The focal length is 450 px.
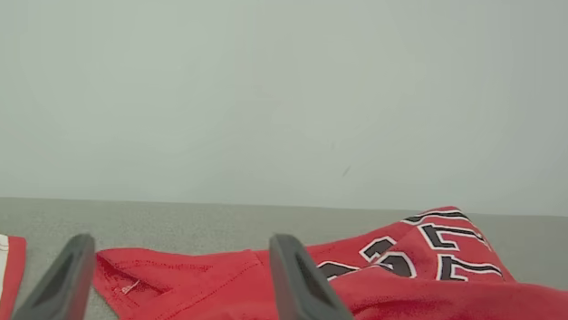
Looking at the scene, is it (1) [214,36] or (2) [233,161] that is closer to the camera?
(1) [214,36]

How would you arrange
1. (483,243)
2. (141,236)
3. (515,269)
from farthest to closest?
1. (515,269)
2. (141,236)
3. (483,243)

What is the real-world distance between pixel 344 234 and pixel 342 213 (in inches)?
2.37

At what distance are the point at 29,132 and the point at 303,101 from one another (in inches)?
15.41

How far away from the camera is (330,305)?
0.086m

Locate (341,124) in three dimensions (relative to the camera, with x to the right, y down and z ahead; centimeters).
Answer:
(8.1, -5.1, 70.0)

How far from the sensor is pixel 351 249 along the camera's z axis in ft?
1.190

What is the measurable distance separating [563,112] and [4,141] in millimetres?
854

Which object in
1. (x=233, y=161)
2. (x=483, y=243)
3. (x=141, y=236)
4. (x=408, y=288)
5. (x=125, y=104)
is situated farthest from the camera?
(x=233, y=161)

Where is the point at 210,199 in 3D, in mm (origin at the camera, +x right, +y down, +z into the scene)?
(-112, 61, 673)

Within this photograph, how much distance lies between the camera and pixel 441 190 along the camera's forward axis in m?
0.794

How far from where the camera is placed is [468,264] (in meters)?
0.310

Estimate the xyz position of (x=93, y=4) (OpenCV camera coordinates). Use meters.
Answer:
(-0.240, -0.201, 0.542)

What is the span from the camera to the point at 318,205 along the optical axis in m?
0.733

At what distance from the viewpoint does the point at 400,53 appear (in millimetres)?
694

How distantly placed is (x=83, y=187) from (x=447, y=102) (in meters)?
0.557

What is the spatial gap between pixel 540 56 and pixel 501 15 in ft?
0.323

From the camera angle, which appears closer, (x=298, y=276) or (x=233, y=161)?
(x=298, y=276)

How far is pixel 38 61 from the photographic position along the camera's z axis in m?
0.537

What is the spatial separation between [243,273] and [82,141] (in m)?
0.381

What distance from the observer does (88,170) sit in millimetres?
600

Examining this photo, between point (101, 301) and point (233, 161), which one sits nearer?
point (101, 301)

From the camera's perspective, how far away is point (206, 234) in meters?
0.407
